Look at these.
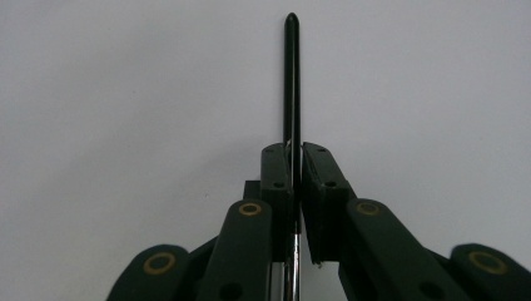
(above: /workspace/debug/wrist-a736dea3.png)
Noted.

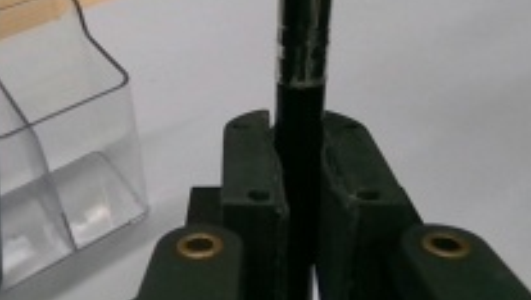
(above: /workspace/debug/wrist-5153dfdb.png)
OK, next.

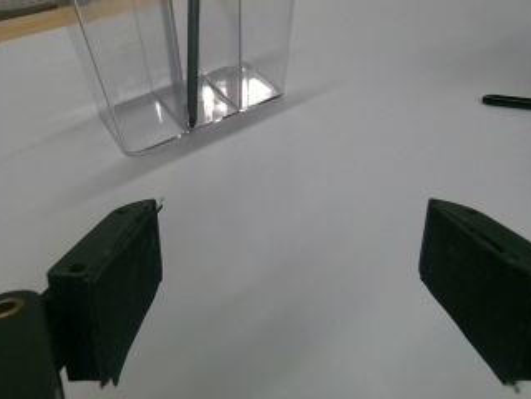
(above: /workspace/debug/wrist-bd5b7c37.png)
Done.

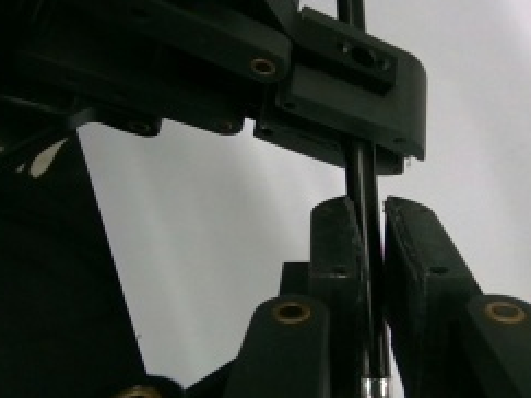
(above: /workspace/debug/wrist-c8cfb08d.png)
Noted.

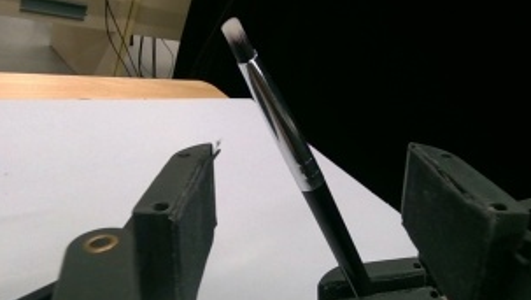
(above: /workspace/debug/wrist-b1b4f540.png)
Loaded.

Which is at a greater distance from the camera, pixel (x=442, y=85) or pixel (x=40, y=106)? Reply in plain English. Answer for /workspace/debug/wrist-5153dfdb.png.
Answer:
Seen from the camera, of pixel (x=442, y=85) and pixel (x=40, y=106) the further one is pixel (x=442, y=85).
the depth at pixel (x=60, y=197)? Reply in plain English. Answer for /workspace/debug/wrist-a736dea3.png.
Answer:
The z-distance from the camera to pixel (x=60, y=197) is 10.7 cm.
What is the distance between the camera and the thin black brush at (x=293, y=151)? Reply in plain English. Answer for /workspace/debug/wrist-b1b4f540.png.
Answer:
The camera's distance to the thin black brush at (x=293, y=151) comes out to 9.8 cm.
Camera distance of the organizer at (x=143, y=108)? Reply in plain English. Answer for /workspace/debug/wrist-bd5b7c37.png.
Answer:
Looking through the camera, the organizer at (x=143, y=108) is about 20.6 cm away.
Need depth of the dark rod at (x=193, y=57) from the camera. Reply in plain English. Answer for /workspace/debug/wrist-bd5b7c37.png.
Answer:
In camera coordinates, the dark rod at (x=193, y=57) has a depth of 20.2 cm.
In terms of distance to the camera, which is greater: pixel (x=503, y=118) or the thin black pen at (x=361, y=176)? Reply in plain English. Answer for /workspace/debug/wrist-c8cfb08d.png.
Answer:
Depth comparison of pixel (x=503, y=118) and the thin black pen at (x=361, y=176): the farther is pixel (x=503, y=118).
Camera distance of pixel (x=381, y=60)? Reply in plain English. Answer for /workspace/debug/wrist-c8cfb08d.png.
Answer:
Pixel (x=381, y=60) has a depth from the camera of 10.7 cm.
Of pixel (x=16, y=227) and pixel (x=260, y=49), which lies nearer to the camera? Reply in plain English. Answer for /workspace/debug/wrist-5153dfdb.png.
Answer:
Looking at pixel (x=16, y=227) and pixel (x=260, y=49), the camera sits closer to pixel (x=16, y=227).
